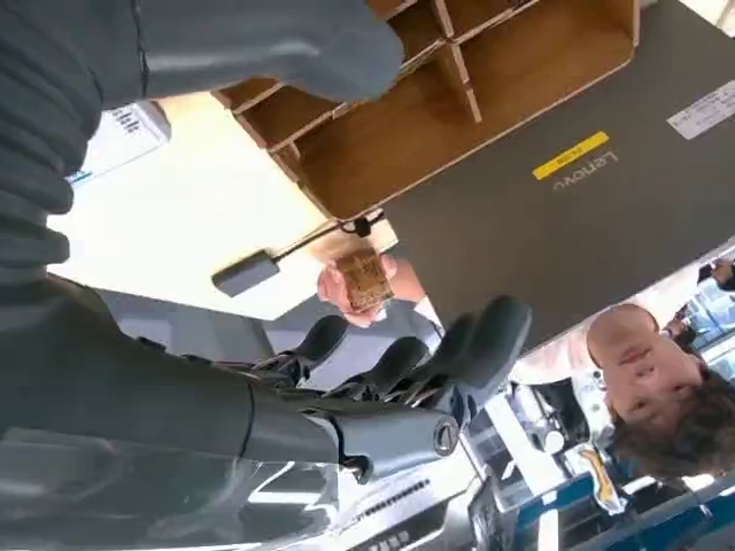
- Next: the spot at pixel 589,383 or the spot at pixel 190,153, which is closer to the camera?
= spot at pixel 190,153
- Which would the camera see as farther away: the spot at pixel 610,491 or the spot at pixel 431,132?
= spot at pixel 610,491
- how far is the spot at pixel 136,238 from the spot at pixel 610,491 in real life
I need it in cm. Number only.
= 212.0
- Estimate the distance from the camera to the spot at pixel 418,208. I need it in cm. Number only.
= 50.1
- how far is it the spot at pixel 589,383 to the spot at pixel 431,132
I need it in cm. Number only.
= 198.7
